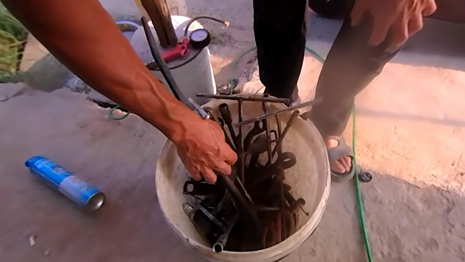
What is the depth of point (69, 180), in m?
0.785
